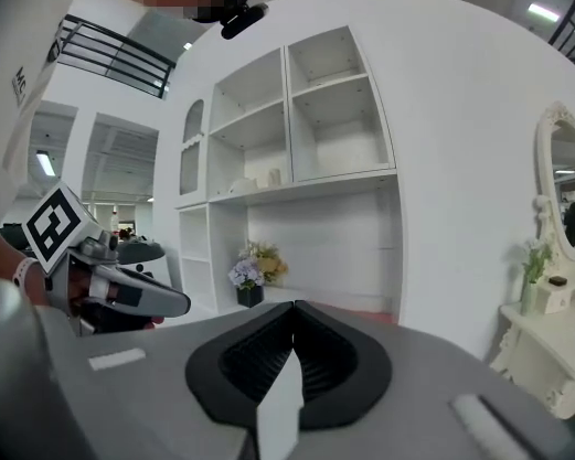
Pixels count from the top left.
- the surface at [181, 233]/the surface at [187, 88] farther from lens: the surface at [187, 88]
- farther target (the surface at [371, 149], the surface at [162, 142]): the surface at [162, 142]
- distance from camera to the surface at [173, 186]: 138.7 cm
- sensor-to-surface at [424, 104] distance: 47.4 cm
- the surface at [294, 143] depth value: 55.5 cm
